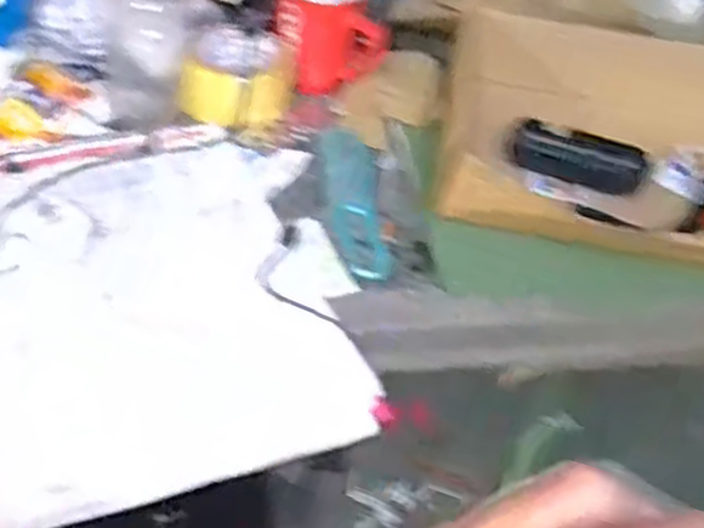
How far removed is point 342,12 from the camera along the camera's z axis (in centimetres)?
76.8

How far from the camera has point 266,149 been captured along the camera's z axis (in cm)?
70.6

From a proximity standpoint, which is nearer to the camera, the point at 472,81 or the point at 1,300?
the point at 1,300

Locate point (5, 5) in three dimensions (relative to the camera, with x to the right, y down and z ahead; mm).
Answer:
(-293, -219, 728)

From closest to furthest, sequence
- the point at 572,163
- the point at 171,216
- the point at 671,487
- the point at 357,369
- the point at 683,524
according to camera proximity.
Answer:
the point at 683,524 < the point at 357,369 < the point at 171,216 < the point at 572,163 < the point at 671,487

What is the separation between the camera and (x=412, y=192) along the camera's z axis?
0.69 metres

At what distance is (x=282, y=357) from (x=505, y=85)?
359mm

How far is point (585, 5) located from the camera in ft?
2.95

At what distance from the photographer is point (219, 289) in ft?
1.89

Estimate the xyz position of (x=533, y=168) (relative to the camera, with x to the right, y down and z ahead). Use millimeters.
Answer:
(149, -79, 713)

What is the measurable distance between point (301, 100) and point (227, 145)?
0.399ft

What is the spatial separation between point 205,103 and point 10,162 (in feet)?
0.53

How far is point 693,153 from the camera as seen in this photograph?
2.390ft

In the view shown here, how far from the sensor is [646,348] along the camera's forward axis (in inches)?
26.09

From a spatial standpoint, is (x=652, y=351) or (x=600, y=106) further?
(x=600, y=106)

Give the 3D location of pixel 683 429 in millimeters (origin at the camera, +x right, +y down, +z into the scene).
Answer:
(387, 193, 1013)

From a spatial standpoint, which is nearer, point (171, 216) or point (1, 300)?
point (1, 300)

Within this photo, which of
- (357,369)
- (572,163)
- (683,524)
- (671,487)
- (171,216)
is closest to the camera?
(683,524)

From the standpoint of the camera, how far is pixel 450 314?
587mm

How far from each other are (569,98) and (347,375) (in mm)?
374

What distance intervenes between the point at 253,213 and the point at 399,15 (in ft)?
1.02

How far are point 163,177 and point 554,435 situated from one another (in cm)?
36.6

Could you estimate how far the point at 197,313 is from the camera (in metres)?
0.56
